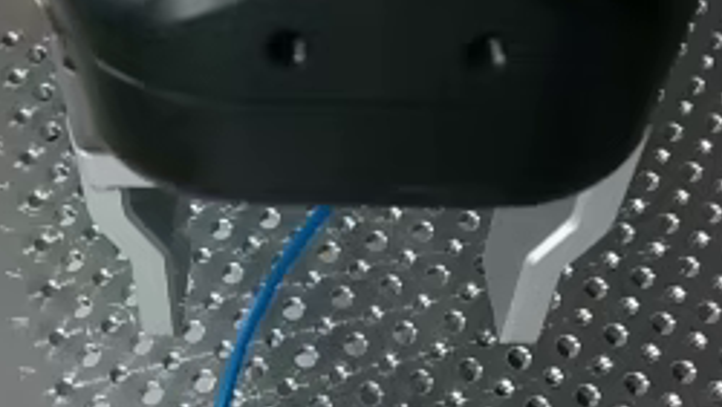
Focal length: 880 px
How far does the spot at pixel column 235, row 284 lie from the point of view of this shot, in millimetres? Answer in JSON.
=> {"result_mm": 342}
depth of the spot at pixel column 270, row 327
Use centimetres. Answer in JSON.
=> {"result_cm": 33.6}
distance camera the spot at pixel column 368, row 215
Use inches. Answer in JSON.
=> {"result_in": 14.1}
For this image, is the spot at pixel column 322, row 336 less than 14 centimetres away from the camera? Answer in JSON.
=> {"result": false}
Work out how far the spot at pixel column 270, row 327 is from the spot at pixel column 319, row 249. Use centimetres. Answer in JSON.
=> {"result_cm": 3.7}
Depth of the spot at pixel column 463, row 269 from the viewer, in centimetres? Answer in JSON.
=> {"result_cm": 35.0}
